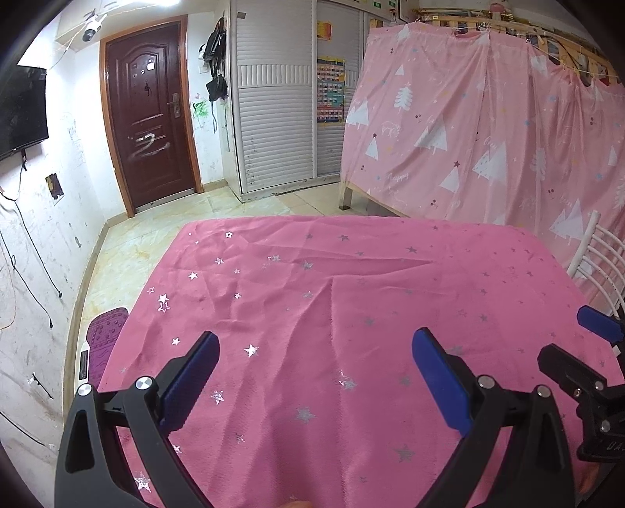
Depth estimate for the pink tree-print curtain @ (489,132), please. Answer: 81.1 centimeters.
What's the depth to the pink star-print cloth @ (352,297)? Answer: 19.9 centimeters.
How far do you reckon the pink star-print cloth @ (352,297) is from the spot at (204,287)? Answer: 13.3 centimeters.
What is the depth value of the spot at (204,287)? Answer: 20.5 centimeters.
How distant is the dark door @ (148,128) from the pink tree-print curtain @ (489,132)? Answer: 269.9 centimeters.
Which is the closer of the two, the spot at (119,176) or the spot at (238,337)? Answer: The spot at (238,337).
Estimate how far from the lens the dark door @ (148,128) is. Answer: 163.1 centimeters.
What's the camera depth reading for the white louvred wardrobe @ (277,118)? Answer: 172.5 centimeters.
